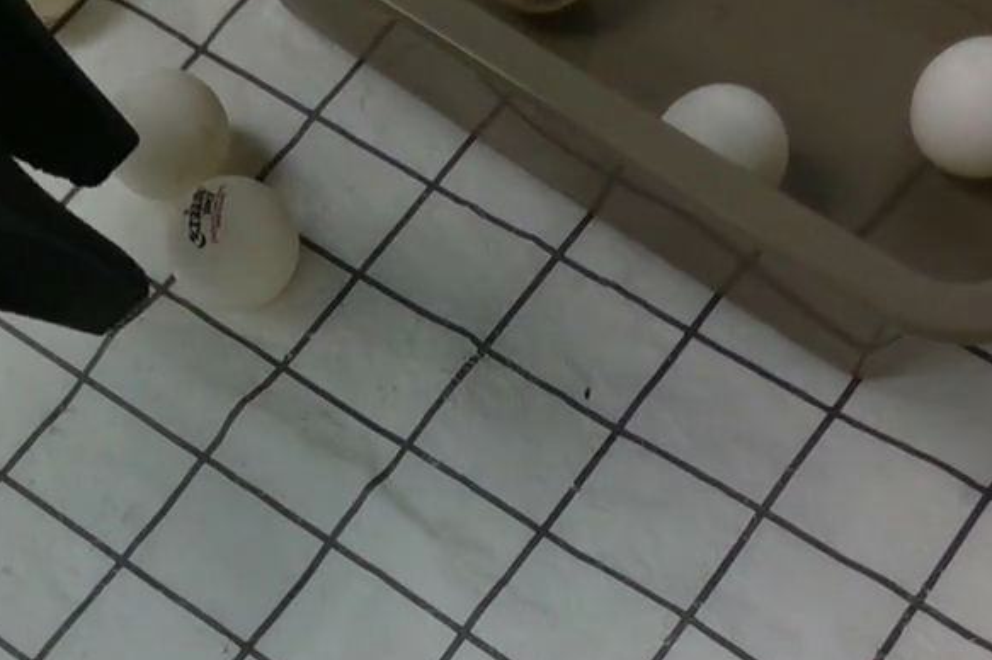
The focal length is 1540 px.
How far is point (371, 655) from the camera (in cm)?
43.4
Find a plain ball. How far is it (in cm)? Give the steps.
Pixel: (984, 92)
Edges: (984, 36), (984, 177)
Size in pixels = 177 - 36 = 141 px
Real size: about 4.0 cm
Depth = focal length * real size / size in pixels = 1540 * 4.0 / 141 = 43.7 cm
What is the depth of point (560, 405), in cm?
45.8
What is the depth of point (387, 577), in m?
0.442
